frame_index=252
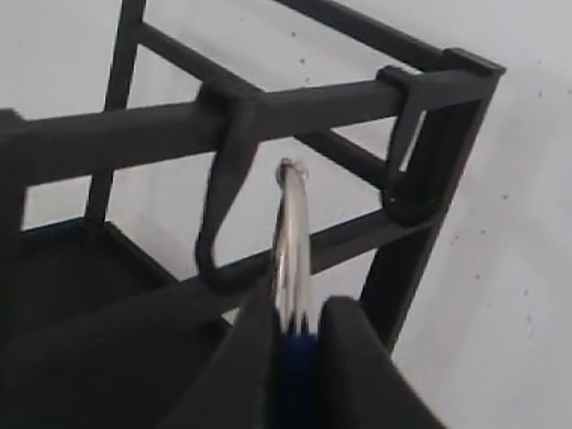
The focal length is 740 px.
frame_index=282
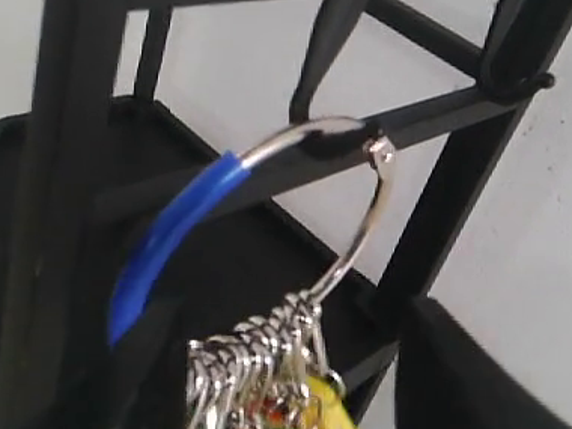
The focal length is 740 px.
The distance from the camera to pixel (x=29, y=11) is 0.60 m.
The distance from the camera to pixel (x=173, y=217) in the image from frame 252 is 0.52 m.
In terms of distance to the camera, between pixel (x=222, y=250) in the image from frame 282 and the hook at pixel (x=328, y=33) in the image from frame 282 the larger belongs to pixel (x=222, y=250) in the image from frame 282.
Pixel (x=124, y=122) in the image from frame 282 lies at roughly 0.47 m from the camera.
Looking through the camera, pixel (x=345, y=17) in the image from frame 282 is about 0.16 m away.
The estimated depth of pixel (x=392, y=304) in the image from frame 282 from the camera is 0.36 m.
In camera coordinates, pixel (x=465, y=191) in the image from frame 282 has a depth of 0.31 m.
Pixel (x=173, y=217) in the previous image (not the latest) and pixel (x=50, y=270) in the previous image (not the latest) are 0.09 m apart.
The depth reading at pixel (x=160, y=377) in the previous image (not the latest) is 0.41 m.
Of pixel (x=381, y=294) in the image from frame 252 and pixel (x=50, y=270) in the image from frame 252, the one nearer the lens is pixel (x=381, y=294) in the image from frame 252.
